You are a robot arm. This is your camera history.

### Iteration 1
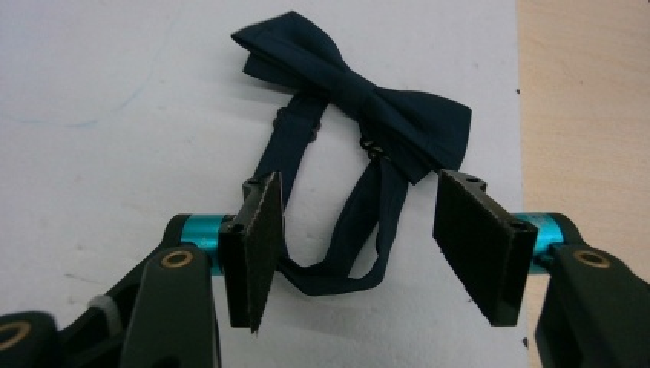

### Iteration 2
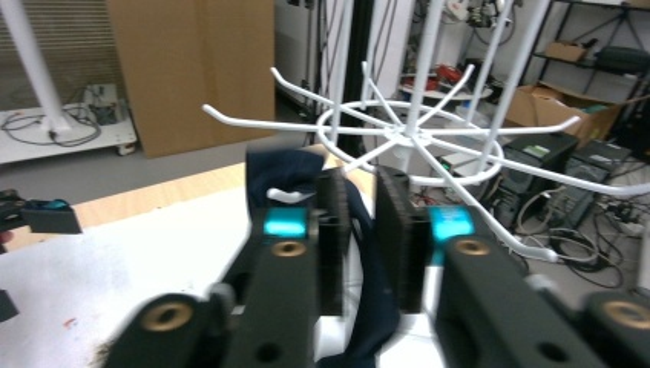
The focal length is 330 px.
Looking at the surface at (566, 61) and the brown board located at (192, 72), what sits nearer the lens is the brown board located at (192, 72).
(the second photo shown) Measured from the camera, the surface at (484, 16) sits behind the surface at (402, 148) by 2.391 metres.
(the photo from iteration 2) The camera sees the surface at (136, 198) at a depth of 0.474 metres.
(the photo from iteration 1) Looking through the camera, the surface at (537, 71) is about 0.192 metres away.
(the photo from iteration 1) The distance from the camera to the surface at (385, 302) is 0.137 metres.
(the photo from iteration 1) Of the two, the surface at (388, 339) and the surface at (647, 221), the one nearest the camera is the surface at (388, 339).
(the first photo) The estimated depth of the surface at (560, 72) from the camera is 0.193 metres.
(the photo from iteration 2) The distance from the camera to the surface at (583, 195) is 1.380 metres.
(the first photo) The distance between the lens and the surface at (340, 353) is 0.129 metres.
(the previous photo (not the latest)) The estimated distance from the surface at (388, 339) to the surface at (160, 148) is 0.132 metres.
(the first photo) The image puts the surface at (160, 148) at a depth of 0.157 metres.
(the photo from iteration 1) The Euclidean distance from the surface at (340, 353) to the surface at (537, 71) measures 0.187 metres.
